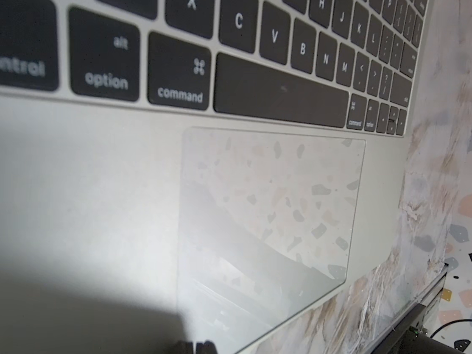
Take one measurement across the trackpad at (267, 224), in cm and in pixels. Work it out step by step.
True size: about 8.5 cm
Opposite edges: (260, 336), (274, 133)
Size in pixels = sqrt((274 - 260)^2 + (336 - 133)^2) = 203 px
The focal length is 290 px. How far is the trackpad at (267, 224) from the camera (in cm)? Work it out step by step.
Depth = focal length * true size / size in pixels = 290 * 8.5 / 203 = 12.1 cm
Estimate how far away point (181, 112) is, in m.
0.081
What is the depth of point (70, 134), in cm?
6.3
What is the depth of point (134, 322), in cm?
8.4
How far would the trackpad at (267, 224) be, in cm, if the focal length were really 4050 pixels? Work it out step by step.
Depth = focal length * true size / size in pixels = 4050 * 8.5 / 203 = 169.6 cm
